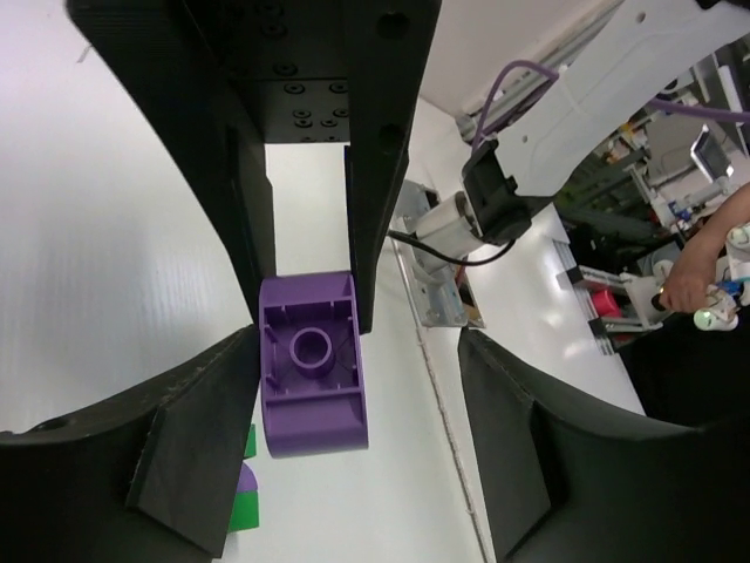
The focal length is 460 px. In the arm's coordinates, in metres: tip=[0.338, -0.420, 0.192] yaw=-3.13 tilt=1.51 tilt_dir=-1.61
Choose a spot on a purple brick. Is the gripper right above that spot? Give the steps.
Purple brick: pixel (311, 360)
Going straight down, the gripper lands at: (339, 350)
Offset right in the picture ≈ -0.006 m
Offset up in the picture ≈ -0.002 m
Picture right, in the arm's axes = (cos(yaw), sin(yaw)) = (cos(-3.13), sin(-3.13)) = (-1.000, -0.012)
Picture up, in the arm's axes = (-sin(yaw), cos(yaw)) = (0.012, -1.000)
Move = offset right * picture right + offset up * picture up = -0.006 * (-1.000, -0.012) + (-0.002) * (0.012, -1.000) = (0.006, 0.002) m
New position = tip + move = (0.338, -0.420) + (0.006, 0.002) = (0.344, -0.418) m
Distance to move = sqrt(0.006^2 + 0.002^2) = 0.006 m
Lined up (within 0.02 m)? 0.006 < 0.02, so yes
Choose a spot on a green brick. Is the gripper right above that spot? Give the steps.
Green brick: pixel (246, 516)
Going straight down, the gripper lands at: (339, 350)
Offset right in the picture ≈ 0.043 m (measured parallel to the ground, though from here the point appears left of the landing spot)
Offset up in the picture ≈ -0.030 m
Picture right, in the arm's axes = (cos(yaw), sin(yaw)) = (cos(-3.13), sin(-3.13)) = (-1.000, -0.012)
Picture up, in the arm's axes = (-sin(yaw), cos(yaw)) = (0.012, -1.000)
Move = offset right * picture right + offset up * picture up = 0.043 * (-1.000, -0.012) + (-0.030) * (0.012, -1.000) = (-0.043, 0.029) m
New position = tip + move = (0.338, -0.420) + (-0.043, 0.029) = (0.295, -0.391) m
Distance to move = sqrt((-0.043)^2 + 0.029^2) = 0.052 m
Lined up (within 0.02 m)? 0.052 >= 0.02, so no
